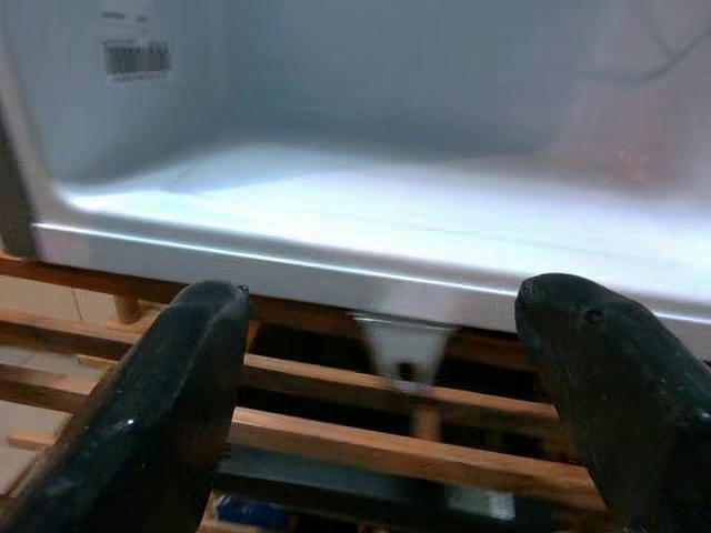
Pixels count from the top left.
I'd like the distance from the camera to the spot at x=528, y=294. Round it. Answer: 10 centimeters
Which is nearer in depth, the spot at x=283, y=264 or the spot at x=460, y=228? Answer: the spot at x=283, y=264
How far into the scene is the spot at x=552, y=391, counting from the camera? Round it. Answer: 9 centimeters
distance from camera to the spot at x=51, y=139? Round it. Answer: 18 centimeters
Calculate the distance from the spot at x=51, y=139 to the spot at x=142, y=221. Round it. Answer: 5 centimeters
